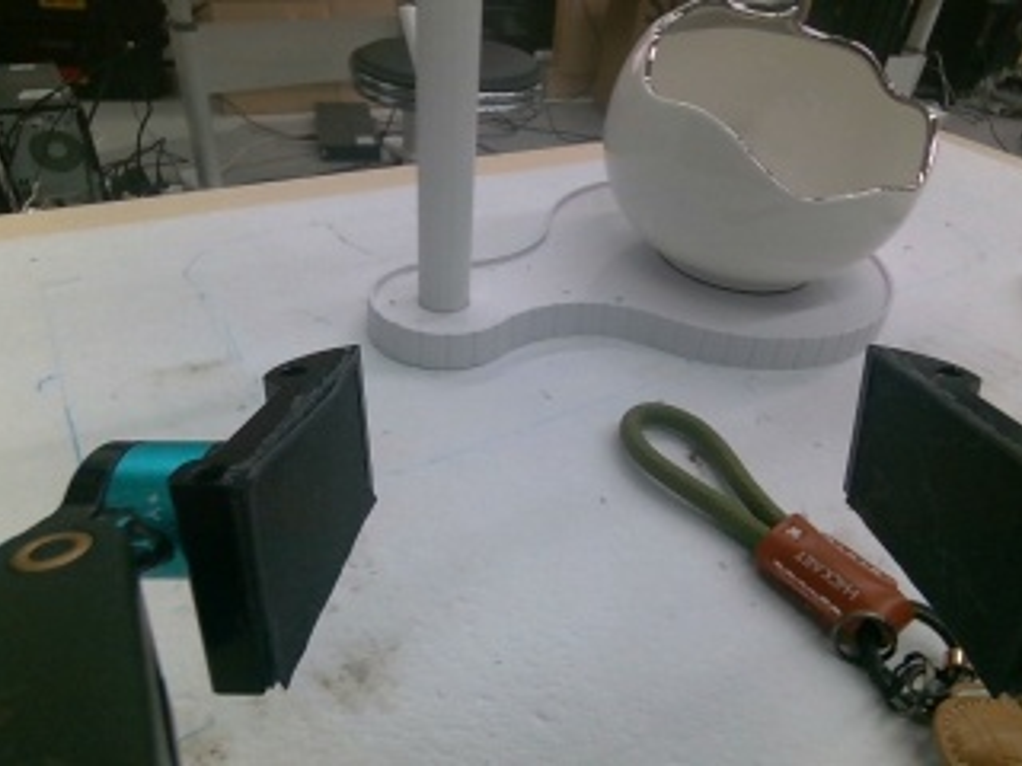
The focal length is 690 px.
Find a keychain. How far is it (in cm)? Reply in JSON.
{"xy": [994, 729], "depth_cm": 15.7}
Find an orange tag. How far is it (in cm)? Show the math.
Pixel: (844, 588)
Opposite edges: (812, 614), (854, 554)
Apparent size = sqrt((854 - 812)^2 + (614 - 554)^2) = 73 px
Physical size: about 2.1 cm
Distance = focal length * physical size / apparent size = 690 * 2.1 / 73 = 19.8 cm
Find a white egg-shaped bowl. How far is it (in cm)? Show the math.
Pixel: (726, 199)
Opposite edges: (624, 71), (892, 232)
Apparent size = sqrt((892 - 624)^2 + (232 - 71)^2) = 313 px
Physical size: about 12.4 cm
Distance = focal length * physical size / apparent size = 690 * 12.4 / 313 = 27.3 cm
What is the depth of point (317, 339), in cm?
26.3
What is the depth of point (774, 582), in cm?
19.4
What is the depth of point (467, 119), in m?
0.228
